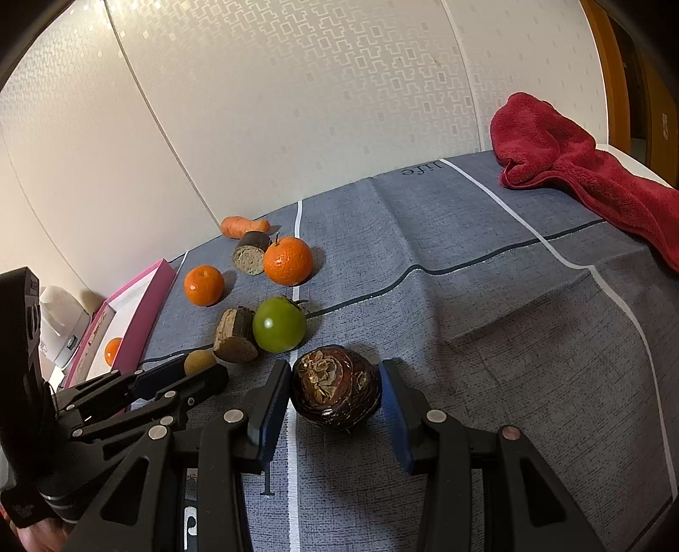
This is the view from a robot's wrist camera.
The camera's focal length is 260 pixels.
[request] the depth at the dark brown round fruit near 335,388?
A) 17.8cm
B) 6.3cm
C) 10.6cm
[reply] C
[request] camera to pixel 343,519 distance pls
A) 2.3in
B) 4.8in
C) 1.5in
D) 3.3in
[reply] D
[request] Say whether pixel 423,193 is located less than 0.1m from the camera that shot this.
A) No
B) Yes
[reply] A
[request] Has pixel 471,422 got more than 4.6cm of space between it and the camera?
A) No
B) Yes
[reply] B
